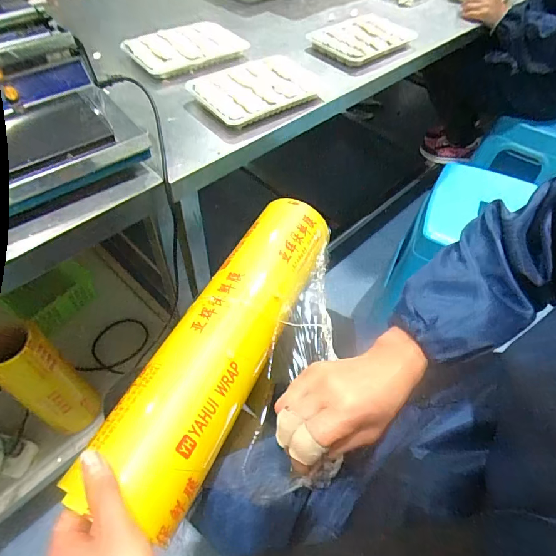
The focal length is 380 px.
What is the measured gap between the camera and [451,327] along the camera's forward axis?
34.6 cm

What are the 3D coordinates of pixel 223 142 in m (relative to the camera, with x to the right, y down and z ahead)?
(-0.093, -0.234, 0.661)

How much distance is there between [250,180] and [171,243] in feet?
0.629

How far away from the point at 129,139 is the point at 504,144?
1.202 metres

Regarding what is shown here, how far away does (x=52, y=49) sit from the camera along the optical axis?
659mm

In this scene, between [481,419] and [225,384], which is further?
[225,384]

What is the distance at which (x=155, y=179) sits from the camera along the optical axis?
1.981 feet

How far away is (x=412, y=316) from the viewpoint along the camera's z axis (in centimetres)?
35.9

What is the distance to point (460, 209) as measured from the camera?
1168mm

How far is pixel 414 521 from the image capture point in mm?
301

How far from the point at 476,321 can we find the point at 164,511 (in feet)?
1.026

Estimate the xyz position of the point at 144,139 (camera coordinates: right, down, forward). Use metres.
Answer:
(-0.198, -0.205, 0.571)

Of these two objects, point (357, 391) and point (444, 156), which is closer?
point (357, 391)

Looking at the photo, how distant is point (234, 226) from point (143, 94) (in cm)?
29.6

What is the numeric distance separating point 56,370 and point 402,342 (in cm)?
74.7

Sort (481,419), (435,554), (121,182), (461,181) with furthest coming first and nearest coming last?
(461,181), (121,182), (481,419), (435,554)

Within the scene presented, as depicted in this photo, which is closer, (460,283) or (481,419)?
(481,419)

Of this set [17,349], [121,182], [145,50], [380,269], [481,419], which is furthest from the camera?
[380,269]

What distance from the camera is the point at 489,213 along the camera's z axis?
0.409 meters

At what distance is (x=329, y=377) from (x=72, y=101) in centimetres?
59.2

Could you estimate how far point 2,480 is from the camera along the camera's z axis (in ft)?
2.940

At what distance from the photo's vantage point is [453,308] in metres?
0.349

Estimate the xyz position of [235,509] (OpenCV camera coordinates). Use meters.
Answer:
(-0.043, 0.232, 0.385)
